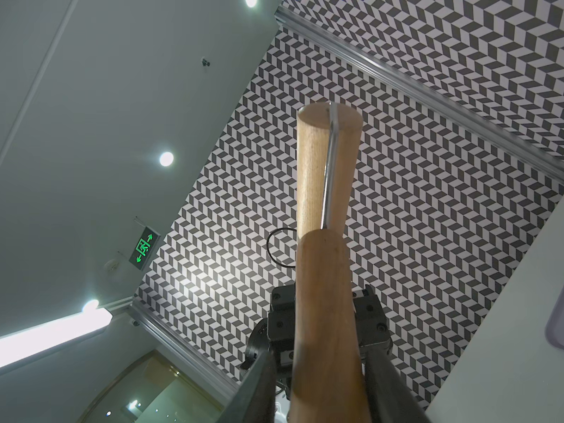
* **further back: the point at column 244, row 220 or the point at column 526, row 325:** The point at column 244, row 220.
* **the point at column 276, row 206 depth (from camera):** 74.5 centimetres.
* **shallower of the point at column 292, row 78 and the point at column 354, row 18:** The point at column 354, row 18.
